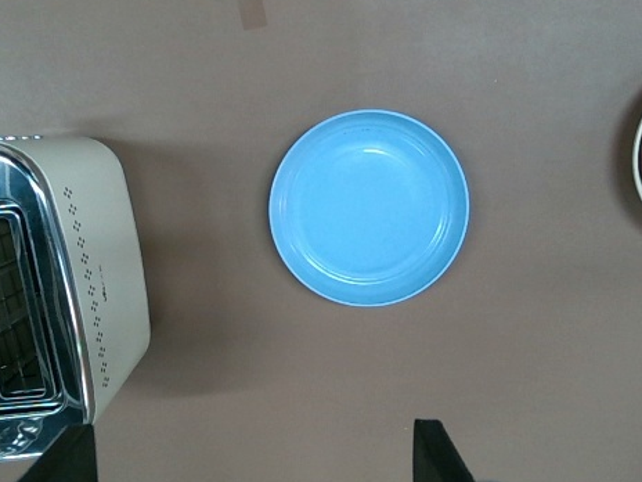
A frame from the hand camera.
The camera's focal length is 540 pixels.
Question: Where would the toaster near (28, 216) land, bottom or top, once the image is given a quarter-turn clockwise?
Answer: top

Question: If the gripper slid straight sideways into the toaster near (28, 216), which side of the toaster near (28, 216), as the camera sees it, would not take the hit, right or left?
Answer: left

